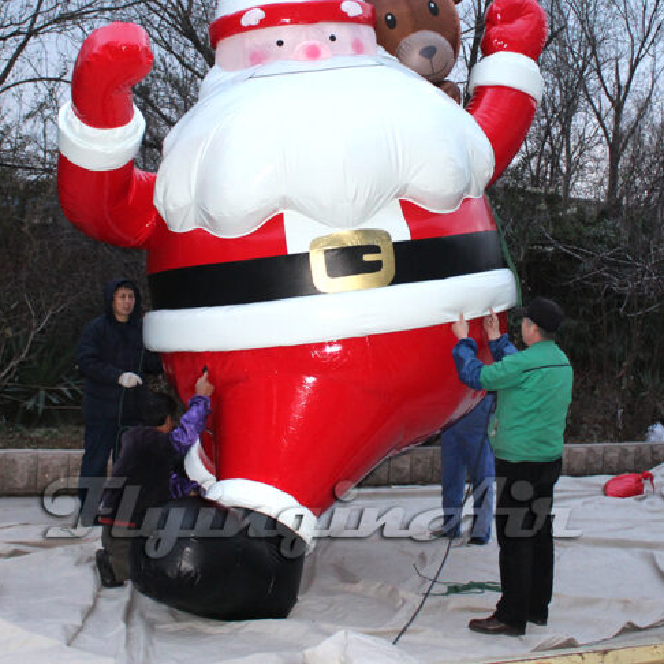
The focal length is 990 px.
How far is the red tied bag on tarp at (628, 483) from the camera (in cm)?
575.0
